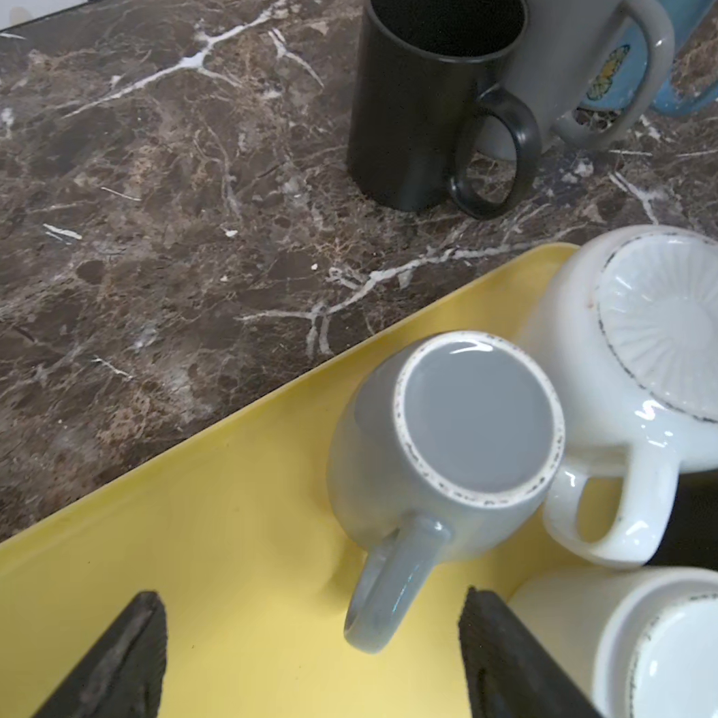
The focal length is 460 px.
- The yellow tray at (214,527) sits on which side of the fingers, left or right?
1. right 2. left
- 2
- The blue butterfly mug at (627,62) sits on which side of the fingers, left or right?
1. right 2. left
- 1
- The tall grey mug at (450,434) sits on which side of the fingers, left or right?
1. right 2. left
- 1
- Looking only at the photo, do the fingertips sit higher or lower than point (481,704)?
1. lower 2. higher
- 2
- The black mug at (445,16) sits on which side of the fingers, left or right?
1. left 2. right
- 2
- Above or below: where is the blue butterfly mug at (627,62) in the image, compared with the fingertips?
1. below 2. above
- 2
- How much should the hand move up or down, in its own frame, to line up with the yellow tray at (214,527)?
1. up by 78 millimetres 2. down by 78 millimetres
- 2
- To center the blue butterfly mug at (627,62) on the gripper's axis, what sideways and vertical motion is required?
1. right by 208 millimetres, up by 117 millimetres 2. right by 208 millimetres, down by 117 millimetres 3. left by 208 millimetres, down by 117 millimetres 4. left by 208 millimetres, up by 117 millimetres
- 1
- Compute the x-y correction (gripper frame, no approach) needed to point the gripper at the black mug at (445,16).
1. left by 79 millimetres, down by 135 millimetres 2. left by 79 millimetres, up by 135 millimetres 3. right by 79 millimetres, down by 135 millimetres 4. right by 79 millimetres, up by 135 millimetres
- 4
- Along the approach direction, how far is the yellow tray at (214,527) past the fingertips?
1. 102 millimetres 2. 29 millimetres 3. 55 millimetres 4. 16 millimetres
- 1
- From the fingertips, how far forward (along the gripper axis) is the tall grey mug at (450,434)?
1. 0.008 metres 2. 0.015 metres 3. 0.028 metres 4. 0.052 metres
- 4
